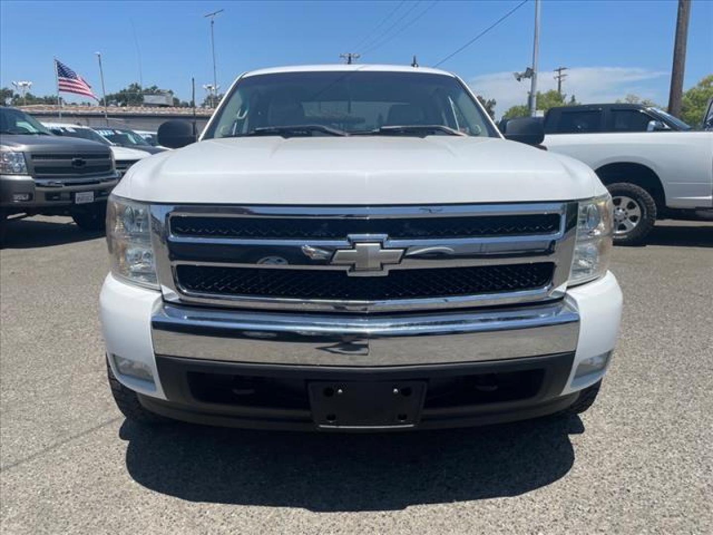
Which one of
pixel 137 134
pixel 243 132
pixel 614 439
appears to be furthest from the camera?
pixel 137 134

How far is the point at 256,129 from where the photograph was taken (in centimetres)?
341

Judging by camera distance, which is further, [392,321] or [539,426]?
[539,426]

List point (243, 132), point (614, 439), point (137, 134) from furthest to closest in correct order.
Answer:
point (137, 134) > point (243, 132) > point (614, 439)

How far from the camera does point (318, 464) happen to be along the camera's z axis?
250 centimetres

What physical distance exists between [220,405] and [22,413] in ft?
5.15

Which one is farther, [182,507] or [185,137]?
[185,137]

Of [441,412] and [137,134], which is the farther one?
[137,134]

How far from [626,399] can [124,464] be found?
8.36 feet

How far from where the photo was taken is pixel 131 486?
2367mm

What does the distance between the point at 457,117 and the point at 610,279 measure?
5.80 ft

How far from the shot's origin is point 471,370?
1.96 m

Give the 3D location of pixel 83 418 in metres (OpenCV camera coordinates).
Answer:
(-1.40, 0.78, 2.92)

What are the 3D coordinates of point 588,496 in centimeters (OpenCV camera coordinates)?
(92, 91, 227)

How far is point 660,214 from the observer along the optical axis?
7934 mm

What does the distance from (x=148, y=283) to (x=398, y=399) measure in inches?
39.4

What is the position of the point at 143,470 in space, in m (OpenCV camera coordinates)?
(-0.93, 0.88, 2.48)

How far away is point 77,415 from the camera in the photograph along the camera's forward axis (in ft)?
9.69

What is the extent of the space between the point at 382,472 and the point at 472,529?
475mm

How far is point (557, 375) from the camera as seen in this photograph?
6.77ft

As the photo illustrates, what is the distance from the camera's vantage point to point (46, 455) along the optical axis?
2592mm

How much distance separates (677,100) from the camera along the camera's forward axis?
46.6ft

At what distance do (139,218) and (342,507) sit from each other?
1.35m
